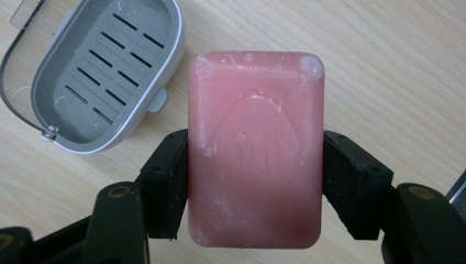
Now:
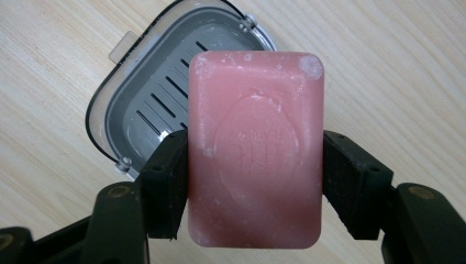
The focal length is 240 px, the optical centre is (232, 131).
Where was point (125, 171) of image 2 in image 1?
[53, 138]
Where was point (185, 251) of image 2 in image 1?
hidden
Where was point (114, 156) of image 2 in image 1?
[40, 125]
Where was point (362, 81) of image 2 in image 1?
[284, 38]
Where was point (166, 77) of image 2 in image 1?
[89, 50]
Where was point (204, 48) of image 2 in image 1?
[121, 19]
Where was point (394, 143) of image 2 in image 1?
[326, 93]
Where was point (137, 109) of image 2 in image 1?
[66, 84]
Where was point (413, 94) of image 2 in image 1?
[336, 44]
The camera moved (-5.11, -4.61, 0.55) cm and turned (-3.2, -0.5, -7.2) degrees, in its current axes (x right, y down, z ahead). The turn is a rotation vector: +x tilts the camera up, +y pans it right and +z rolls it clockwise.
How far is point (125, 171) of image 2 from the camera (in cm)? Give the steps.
Match in image 1: (53, 138)
Lens distortion: small
Corrected for the turn = (53, 138) rotated by (3.2, 0.5, 7.2) degrees = (57, 102)
Disparity in y = 102 - 171 = -69 px
Pixels from centre = 102 - 131 = -29 px
Depth = (focal length × move down - pixels from centre × move ahead) / disparity = (240 × (-4.61) - (-29) × 0.55) / (-69) = (-1106.4 - (-15.95)) / (-69) = -1090.45 / (-69) = 15.8 cm
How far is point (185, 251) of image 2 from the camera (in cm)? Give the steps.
Match in image 1: hidden, so can't triangulate
Depth ≈ 21.9 cm
